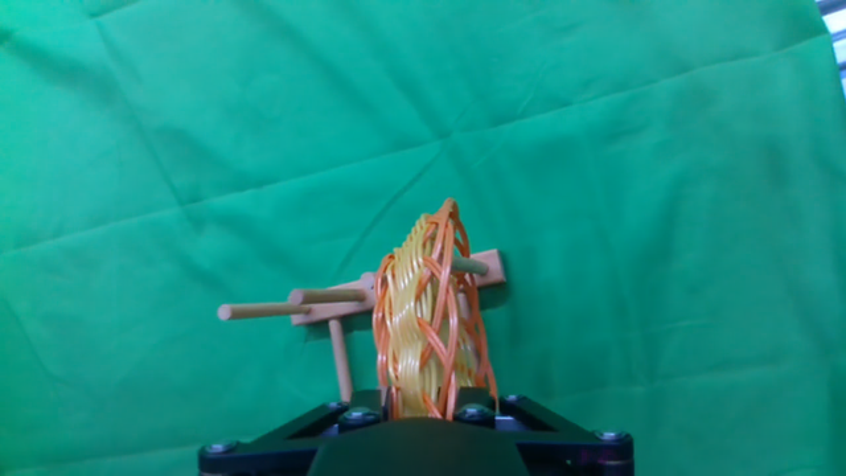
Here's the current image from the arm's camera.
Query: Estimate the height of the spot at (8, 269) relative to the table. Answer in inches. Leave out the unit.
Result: 0.0
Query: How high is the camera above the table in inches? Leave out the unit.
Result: 15.7
